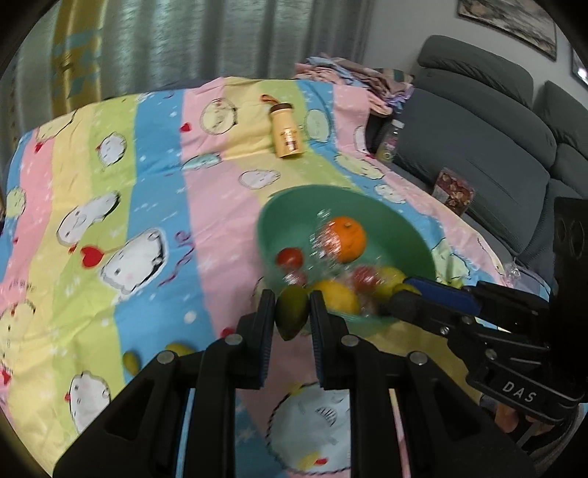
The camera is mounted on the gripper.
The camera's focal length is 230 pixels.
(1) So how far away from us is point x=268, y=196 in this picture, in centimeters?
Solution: 39.8 cm
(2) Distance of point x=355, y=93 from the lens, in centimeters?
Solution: 60.3 cm
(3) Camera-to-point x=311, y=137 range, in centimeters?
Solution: 62.4 cm
